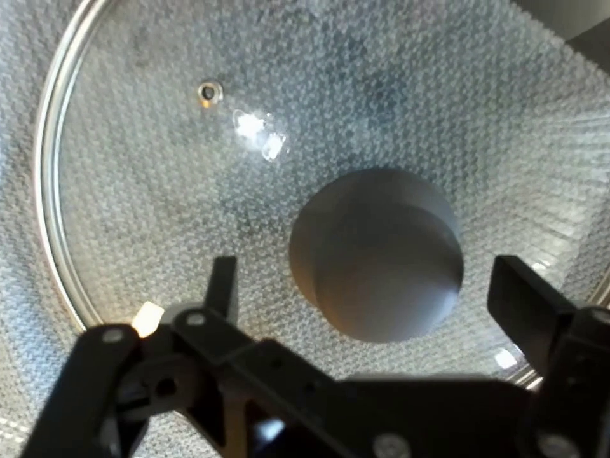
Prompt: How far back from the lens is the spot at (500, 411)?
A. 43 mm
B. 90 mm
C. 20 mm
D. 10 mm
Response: B.

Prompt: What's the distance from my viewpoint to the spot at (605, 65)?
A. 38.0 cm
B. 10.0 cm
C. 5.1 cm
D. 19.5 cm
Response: D.

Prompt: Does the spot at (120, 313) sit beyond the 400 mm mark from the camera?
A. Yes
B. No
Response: B.

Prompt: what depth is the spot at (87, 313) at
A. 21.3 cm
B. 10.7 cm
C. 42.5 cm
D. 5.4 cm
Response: A.

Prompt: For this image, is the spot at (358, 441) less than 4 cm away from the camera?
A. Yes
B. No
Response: B.

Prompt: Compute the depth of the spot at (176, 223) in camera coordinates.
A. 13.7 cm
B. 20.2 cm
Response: B.

